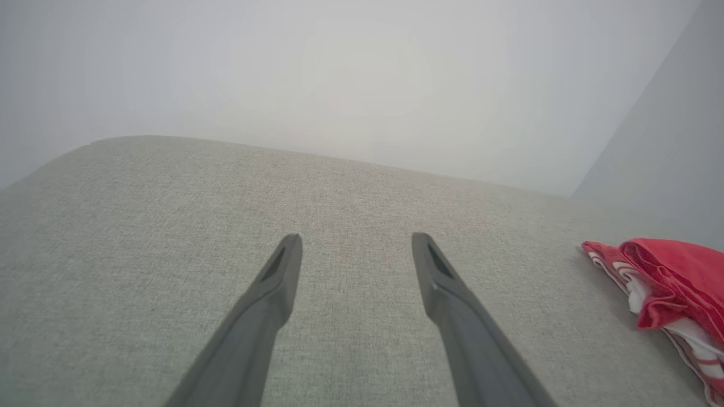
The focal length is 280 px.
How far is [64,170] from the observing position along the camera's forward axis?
0.294m

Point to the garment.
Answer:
(673, 271)

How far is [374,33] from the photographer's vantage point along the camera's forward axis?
1.628ft

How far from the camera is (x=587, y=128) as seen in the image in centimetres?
62.6

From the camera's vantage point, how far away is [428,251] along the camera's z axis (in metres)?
0.094

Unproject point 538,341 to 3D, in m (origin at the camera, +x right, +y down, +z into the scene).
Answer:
(0.131, 0.108, 0.201)

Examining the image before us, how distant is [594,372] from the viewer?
7.47 inches

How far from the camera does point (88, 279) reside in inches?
7.14

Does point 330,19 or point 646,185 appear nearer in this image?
point 330,19

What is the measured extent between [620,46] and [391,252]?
0.669m

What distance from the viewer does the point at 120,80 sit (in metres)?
0.504

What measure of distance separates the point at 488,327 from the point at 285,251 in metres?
0.063

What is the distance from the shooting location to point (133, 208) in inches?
9.70

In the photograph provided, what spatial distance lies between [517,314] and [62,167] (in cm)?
48.5

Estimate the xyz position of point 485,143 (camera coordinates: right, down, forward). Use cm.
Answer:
(28.0, -11.8, 62.8)

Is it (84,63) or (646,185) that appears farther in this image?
(646,185)

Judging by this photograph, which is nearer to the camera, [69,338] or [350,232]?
[69,338]

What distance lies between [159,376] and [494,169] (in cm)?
69.5
